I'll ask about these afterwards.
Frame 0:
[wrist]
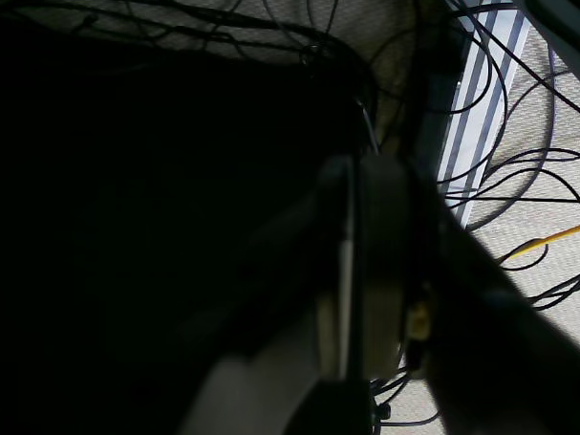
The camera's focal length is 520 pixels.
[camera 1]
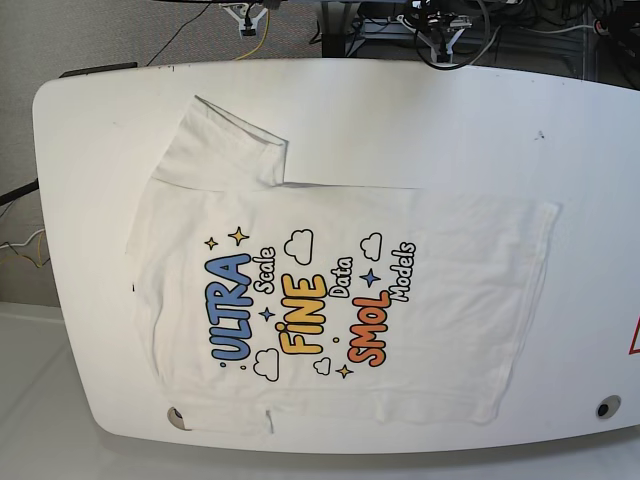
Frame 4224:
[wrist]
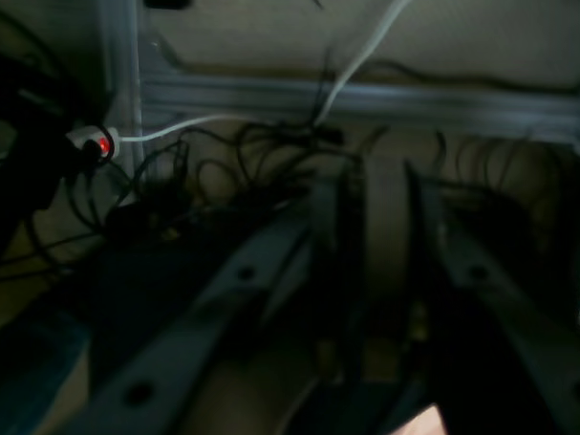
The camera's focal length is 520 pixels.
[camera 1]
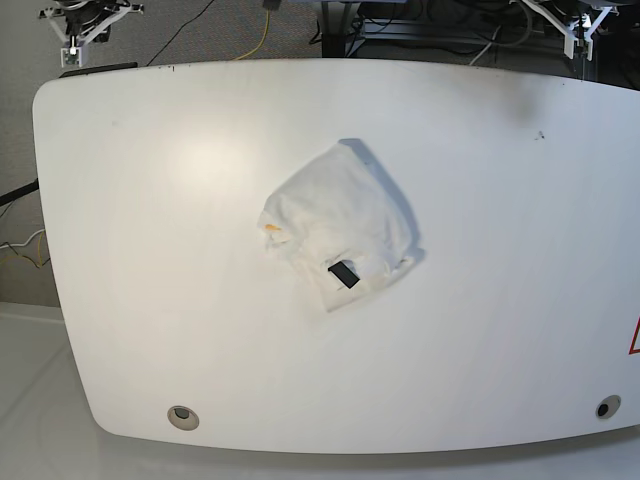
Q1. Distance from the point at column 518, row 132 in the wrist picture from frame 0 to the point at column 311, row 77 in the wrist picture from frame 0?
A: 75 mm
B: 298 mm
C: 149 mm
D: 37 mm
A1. B

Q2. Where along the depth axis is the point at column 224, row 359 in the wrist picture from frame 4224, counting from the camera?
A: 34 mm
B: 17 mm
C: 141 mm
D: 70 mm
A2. D

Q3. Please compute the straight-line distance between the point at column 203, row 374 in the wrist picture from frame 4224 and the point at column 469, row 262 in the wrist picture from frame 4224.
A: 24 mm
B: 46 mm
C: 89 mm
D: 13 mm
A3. B

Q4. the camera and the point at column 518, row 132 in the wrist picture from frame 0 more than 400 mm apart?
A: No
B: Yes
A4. B

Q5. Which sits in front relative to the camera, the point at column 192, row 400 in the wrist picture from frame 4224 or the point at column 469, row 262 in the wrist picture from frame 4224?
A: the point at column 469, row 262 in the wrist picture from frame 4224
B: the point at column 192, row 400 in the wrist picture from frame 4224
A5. B

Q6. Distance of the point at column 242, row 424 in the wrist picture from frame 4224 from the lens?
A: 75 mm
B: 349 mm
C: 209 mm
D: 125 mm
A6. A

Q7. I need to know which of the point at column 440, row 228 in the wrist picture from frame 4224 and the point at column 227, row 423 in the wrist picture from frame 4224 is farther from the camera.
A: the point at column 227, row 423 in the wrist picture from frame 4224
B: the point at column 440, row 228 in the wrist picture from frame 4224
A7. B

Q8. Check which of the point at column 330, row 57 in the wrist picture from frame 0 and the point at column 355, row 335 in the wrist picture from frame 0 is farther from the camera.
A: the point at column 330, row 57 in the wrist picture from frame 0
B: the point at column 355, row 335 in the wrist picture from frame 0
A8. A

